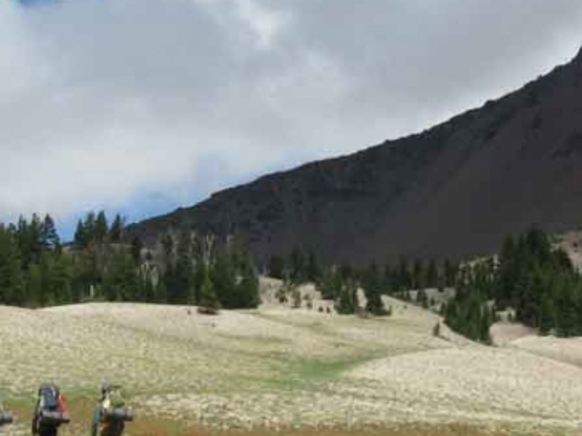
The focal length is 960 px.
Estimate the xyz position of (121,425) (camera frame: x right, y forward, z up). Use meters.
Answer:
(-4.65, 26.09, -5.69)

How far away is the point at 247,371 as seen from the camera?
226 feet

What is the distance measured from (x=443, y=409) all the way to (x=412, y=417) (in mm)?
8247

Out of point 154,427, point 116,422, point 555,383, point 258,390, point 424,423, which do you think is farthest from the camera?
point 555,383

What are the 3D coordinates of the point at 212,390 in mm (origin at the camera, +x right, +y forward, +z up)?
(-4483, 54492, -9851)

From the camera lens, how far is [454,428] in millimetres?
42244

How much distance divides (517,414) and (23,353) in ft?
107

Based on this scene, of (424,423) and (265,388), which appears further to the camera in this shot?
(265,388)

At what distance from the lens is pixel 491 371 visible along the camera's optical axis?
252ft

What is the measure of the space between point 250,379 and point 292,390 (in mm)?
6502

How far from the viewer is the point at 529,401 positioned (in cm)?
6548

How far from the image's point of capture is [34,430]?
2560 cm

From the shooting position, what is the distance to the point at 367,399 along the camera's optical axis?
57928mm

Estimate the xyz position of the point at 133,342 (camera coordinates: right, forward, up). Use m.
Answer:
(-12.80, 77.88, -10.15)

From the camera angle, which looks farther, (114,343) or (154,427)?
(114,343)

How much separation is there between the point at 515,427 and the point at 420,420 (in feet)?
14.8

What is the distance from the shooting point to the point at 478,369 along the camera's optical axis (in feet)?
254

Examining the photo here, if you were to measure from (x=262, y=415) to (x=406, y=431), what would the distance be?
7.43 meters

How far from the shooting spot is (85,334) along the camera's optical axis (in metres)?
78.7

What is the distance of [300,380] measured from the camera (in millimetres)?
66104

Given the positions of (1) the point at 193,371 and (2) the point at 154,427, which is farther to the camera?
(1) the point at 193,371

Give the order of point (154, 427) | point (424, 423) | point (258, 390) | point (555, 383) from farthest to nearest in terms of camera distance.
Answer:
point (555, 383) > point (258, 390) > point (424, 423) > point (154, 427)

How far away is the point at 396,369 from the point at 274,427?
36.2 meters
